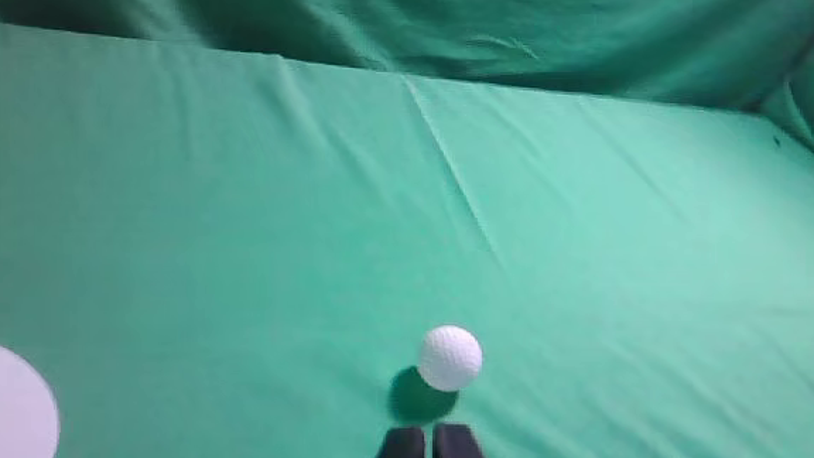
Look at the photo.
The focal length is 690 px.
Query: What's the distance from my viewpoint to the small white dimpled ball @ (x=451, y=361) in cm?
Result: 40.0cm
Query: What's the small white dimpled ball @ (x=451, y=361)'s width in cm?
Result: 3.6cm
